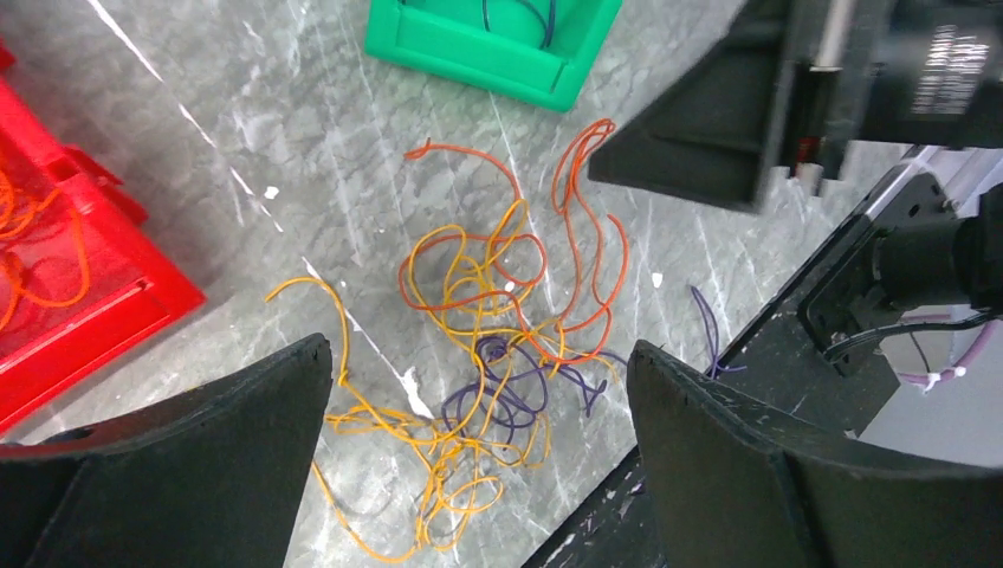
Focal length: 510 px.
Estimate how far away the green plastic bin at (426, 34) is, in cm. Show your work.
Physical size ≈ 12.1 cm
Opposite edges: (370, 55), (596, 55)
Size in the image = 596 - 370 = 226 px
Depth = focal length * physical size / size in the image = 510 * 12.1 / 226 = 27.3 cm
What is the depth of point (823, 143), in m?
0.19
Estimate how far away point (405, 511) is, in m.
0.28
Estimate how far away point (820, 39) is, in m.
0.16
